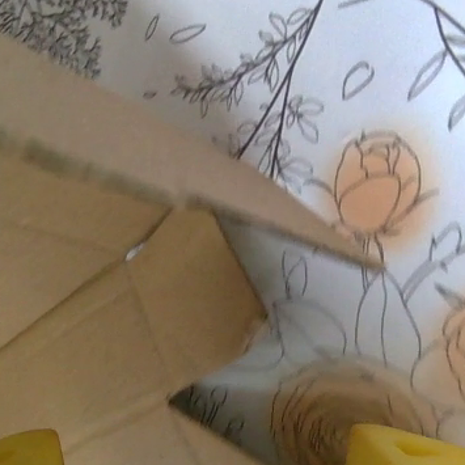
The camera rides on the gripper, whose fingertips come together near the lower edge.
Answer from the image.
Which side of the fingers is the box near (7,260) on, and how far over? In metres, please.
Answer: 0.047 to the left
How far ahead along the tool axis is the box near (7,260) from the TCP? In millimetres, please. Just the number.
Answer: 42
